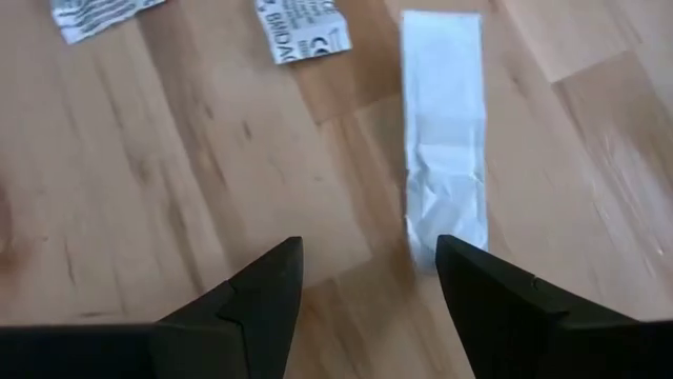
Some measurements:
**how to center the jaws on the plain white sachet at (445, 110)? left or right, up or down, how much
In metres, please. Roughly is fine.**
Right by 0.03 metres and up by 0.04 metres

**find the forward offset of the plain white sachet at (445, 110) from the fingertips along the gripper's axis
In metres, please. Roughly is fine.**
0.03 metres

